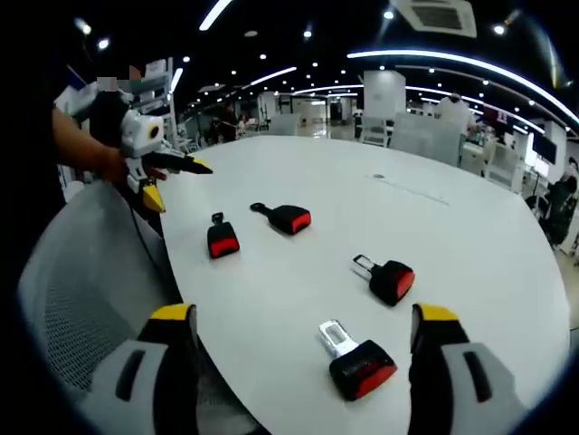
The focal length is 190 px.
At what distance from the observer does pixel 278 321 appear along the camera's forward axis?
0.635 ft

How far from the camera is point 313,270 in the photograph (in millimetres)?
259

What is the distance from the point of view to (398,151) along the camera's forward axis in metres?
0.99

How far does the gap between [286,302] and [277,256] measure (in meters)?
0.08

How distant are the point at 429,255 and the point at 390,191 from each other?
0.26 m

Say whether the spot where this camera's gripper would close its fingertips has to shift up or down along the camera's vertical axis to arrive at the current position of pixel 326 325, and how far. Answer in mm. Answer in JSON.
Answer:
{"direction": "down", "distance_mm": 48}

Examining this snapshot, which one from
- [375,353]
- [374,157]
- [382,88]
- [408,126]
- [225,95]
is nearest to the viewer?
[375,353]

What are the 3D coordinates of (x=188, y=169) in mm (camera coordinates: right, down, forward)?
(-198, -99, 304)

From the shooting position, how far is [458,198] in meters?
0.44

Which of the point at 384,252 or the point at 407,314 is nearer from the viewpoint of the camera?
the point at 407,314

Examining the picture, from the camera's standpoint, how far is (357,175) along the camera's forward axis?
59.2cm

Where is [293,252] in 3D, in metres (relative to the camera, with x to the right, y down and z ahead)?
(-0.004, 0.046, 0.294)

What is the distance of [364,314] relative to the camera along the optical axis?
191 millimetres

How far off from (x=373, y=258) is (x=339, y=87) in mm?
6620

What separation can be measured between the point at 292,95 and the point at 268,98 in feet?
2.74

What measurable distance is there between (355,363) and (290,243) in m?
0.22

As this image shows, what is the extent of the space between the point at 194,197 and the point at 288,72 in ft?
20.09

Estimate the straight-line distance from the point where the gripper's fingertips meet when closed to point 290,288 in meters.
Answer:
0.11

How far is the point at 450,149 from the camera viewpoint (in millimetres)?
787

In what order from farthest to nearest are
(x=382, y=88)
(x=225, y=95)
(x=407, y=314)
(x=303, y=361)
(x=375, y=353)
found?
(x=225, y=95), (x=382, y=88), (x=407, y=314), (x=303, y=361), (x=375, y=353)

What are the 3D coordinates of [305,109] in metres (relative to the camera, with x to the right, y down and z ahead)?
(0.307, -3.694, 5.461)

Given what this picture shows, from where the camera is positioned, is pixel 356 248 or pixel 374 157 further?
pixel 374 157

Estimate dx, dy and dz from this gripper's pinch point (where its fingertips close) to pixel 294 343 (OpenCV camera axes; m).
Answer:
(-0.005, 0.063, 0.043)

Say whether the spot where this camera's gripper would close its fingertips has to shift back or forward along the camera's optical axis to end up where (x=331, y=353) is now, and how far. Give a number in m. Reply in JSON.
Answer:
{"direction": "forward", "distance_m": 0.031}

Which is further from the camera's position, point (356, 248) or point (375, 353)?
point (356, 248)

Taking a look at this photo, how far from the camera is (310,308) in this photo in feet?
0.68

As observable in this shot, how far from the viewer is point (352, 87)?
4.83 meters
